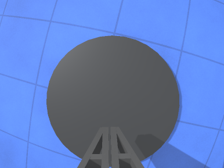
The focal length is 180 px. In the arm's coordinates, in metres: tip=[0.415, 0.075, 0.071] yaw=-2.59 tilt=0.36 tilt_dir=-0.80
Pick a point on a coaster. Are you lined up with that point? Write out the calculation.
Coaster: at (113, 95)
Spot straight below the gripper: (112, 119)
Gap right in the image: about 0.001 m
Gap up in the image: about 0.017 m
Image right, in the arm's axes = (cos(yaw), sin(yaw)) = (cos(-2.59), sin(-2.59)) = (-0.852, -0.524)
Image up, in the arm's axes = (-sin(yaw), cos(yaw)) = (0.524, -0.852)
Move = gap right * image right + gap up * image up = 0.001 * (-0.852, -0.524) + 0.017 * (0.524, -0.852) = (0.008, -0.015) m
Target = tip + move = (0.415, 0.075) + (0.008, -0.015) = (0.423, 0.060) m
Length of the move = sqrt(0.008^2 + (-0.015)^2) = 0.017 m
Lined up (within 0.02 m)? 0.017 < 0.02, so yes
